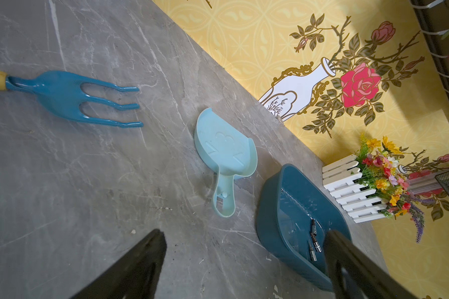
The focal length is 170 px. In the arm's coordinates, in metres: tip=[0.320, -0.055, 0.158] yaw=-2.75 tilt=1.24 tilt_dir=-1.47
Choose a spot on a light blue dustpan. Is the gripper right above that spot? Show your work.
Light blue dustpan: at (226, 150)
Where the gripper would land: (154, 262)
Gap right in the picture ≈ 0.085 m
Gap up in the picture ≈ 0.185 m
Picture right, in the arm's axes = (cos(yaw), sin(yaw)) = (cos(-2.75), sin(-2.75)) = (-0.924, -0.382)
Picture up, in the arm's axes = (-sin(yaw), cos(yaw)) = (0.382, -0.924)
Move = gap right × picture right + gap up × picture up = 0.085 × (-0.924, -0.382) + 0.185 × (0.382, -0.924) = (-0.008, -0.203) m
Target = tip + move = (0.320, -0.055) + (-0.008, -0.203) = (0.312, -0.258) m
Distance to move = √((-0.008)² + (-0.203)²) = 0.203 m
Lined up (within 0.02 m)? 0.203 ≥ 0.02, so no
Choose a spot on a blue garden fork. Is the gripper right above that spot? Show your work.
Blue garden fork: at (56, 86)
Where the gripper would land: (154, 262)
Gap right in the picture ≈ -0.160 m
Gap up in the picture ≈ 0.148 m
Picture right, in the arm's axes = (cos(yaw), sin(yaw)) = (cos(-2.75), sin(-2.75)) = (-0.924, -0.382)
Picture up, in the arm's axes = (-sin(yaw), cos(yaw)) = (0.382, -0.924)
Move = gap right × picture right + gap up × picture up = -0.160 × (-0.924, -0.382) + 0.148 × (0.382, -0.924) = (0.204, -0.076) m
Target = tip + move = (0.320, -0.055) + (0.204, -0.076) = (0.524, -0.131) m
Distance to move = √(0.204² + (-0.076)²) = 0.218 m
Lined up (within 0.02 m)? 0.218 ≥ 0.02, so no
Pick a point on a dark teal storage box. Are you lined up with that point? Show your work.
Dark teal storage box: at (293, 201)
Where the gripper would land: (154, 262)
Gap right in the picture ≈ 0.289 m
Gap up in the picture ≈ 0.133 m
Picture right, in the arm's axes = (cos(yaw), sin(yaw)) = (cos(-2.75), sin(-2.75)) = (-0.924, -0.382)
Picture up, in the arm's axes = (-sin(yaw), cos(yaw)) = (0.382, -0.924)
Move = gap right × picture right + gap up × picture up = 0.289 × (-0.924, -0.382) + 0.133 × (0.382, -0.924) = (-0.216, -0.233) m
Target = tip + move = (0.320, -0.055) + (-0.216, -0.233) = (0.104, -0.288) m
Distance to move = √((-0.216)² + (-0.233)²) = 0.318 m
Lined up (within 0.02 m)? 0.318 ≥ 0.02, so no
